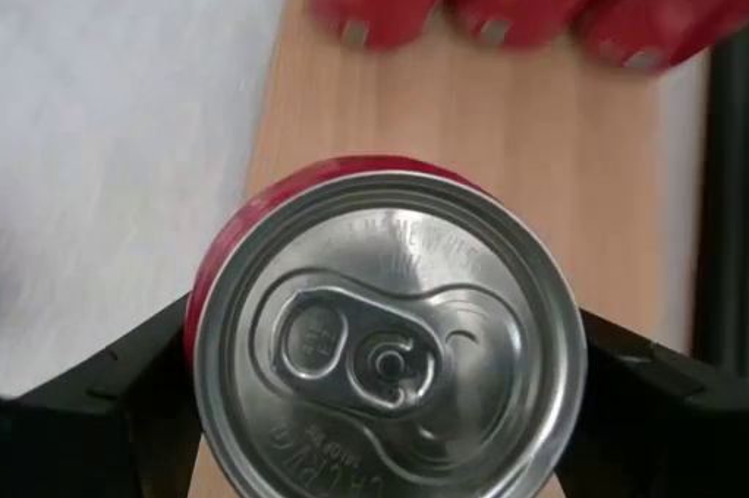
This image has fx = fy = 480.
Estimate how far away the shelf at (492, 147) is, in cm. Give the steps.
Real span ≈ 19.7 cm
Edge pixels: (271, 69), (656, 205)
Apparent span = √((656 - 271)² + (205 - 69)²) = 408 px
Distance = focal length × real span / apparent span = 480 × 19.7 / 408 = 23.2 cm
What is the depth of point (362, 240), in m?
0.074
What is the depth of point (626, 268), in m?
0.219
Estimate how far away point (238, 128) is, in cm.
27.0
